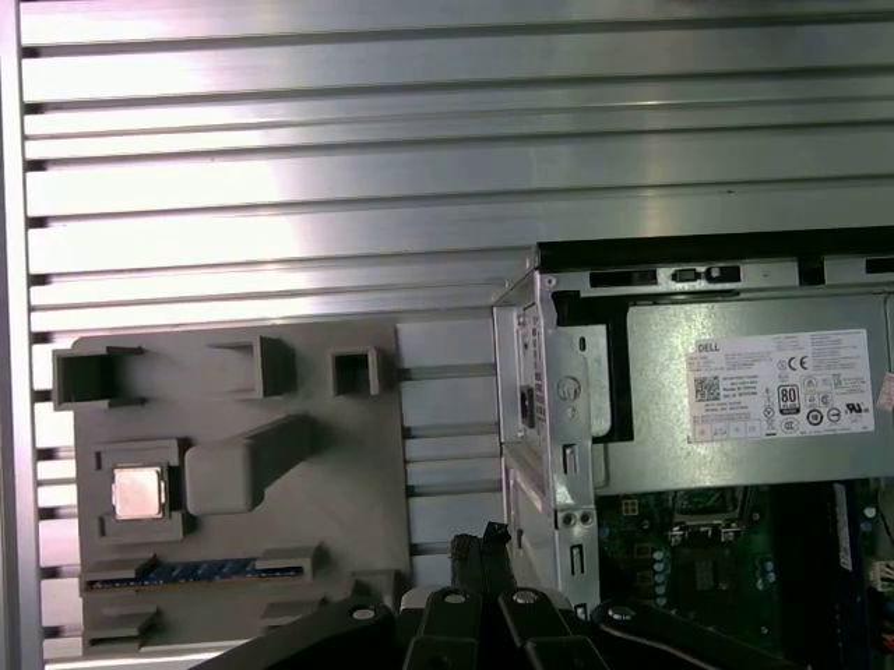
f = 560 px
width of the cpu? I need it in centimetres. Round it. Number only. 3
